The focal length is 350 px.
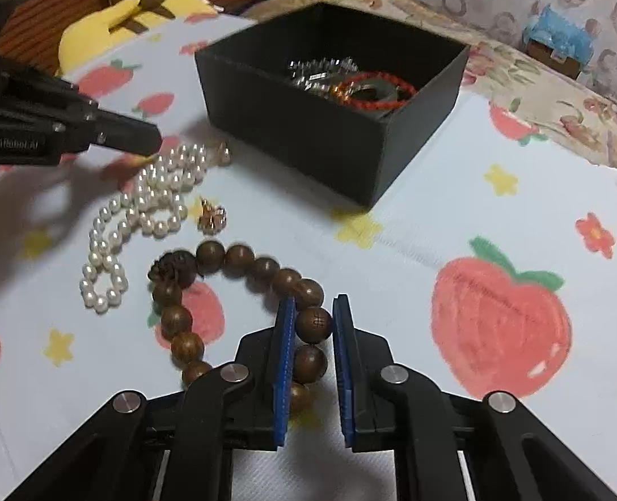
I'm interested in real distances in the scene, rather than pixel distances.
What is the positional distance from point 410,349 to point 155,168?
172 mm

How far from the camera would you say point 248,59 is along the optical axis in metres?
0.210

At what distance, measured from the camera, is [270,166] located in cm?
19.9

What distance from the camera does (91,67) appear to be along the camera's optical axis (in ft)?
0.981

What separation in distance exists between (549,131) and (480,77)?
0.849ft

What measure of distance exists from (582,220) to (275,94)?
0.669 ft

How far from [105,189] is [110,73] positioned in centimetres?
18.4

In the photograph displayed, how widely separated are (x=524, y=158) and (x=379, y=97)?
0.112m

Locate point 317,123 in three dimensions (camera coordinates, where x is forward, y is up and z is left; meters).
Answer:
(0.157, 0.059, -0.004)

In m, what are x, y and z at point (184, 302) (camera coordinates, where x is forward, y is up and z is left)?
(0.152, -0.024, 0.057)

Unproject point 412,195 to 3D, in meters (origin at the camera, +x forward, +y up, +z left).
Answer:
(0.186, 0.030, -0.058)

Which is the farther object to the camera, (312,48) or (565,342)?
(312,48)

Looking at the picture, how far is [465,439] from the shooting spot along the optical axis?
0.216 feet

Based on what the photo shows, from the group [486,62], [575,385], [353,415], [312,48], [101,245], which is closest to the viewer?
[353,415]

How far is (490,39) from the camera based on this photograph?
96.1cm

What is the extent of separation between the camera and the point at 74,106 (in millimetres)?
157

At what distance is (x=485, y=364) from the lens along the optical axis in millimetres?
134

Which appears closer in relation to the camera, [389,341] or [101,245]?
[389,341]

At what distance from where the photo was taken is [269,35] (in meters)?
0.211

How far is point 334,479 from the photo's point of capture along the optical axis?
11.1cm

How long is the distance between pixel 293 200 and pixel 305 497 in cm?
14.3

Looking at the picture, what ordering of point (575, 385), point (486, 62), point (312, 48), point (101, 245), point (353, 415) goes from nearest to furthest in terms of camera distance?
point (353, 415) → point (575, 385) → point (101, 245) → point (312, 48) → point (486, 62)

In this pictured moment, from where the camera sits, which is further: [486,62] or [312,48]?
[486,62]
